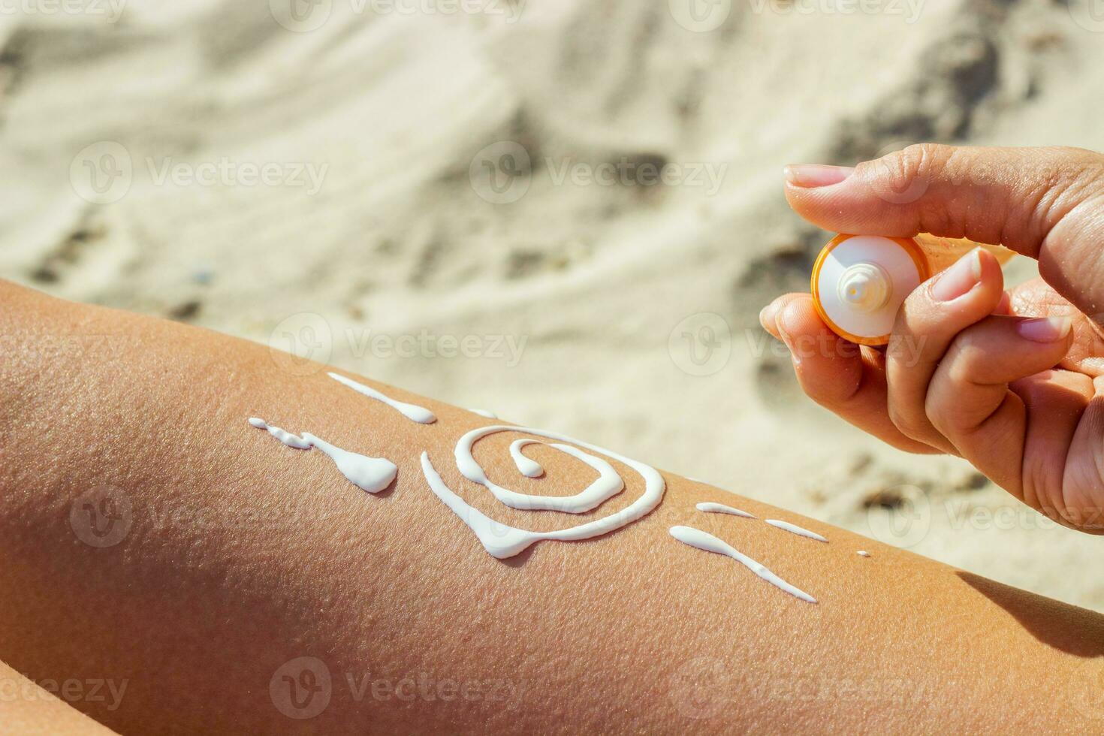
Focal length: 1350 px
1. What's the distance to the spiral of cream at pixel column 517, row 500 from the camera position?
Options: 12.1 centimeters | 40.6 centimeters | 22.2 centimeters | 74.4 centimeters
40.6 centimeters
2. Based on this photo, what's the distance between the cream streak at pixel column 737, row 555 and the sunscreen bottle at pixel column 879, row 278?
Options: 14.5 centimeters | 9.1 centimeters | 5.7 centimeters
9.1 centimeters
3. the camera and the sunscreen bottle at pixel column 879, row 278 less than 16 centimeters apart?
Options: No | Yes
No
